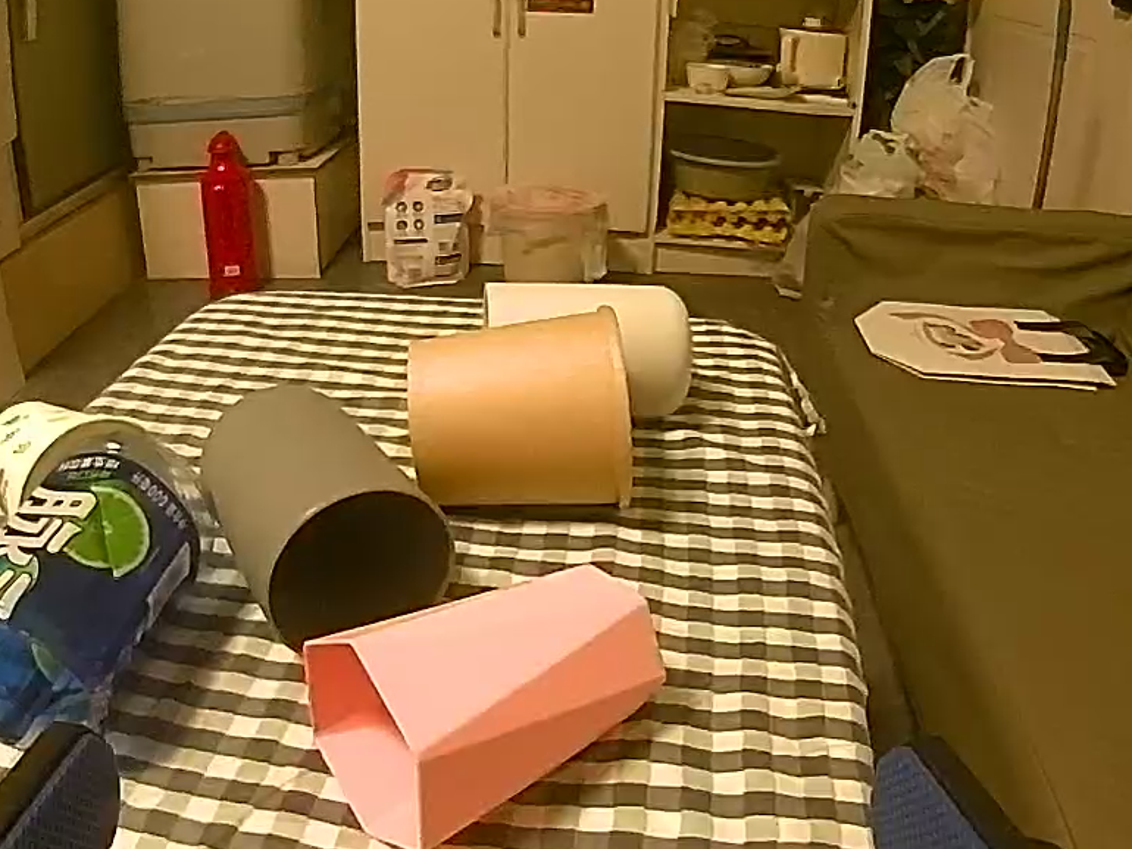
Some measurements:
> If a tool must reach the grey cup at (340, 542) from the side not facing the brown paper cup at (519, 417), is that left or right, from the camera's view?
left
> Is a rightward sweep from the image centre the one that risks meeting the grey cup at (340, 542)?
no
